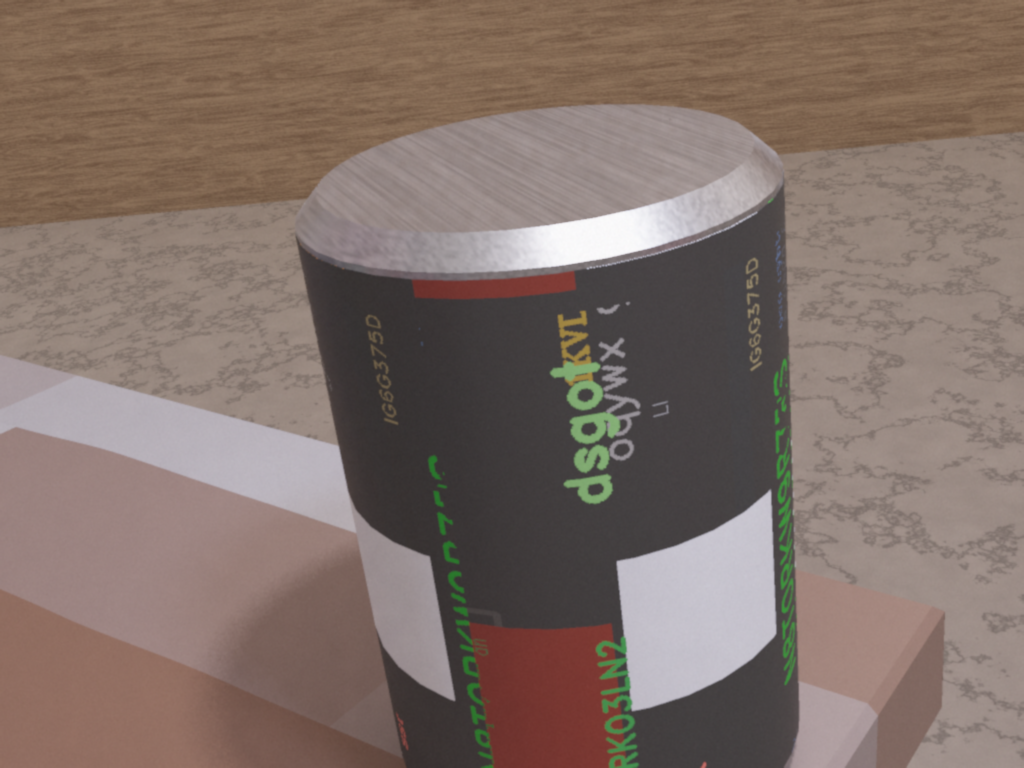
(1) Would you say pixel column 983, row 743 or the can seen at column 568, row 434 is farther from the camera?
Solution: pixel column 983, row 743
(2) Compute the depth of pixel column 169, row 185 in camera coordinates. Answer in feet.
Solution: about 11.9 ft
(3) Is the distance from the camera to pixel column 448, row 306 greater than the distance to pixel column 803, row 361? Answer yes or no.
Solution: no
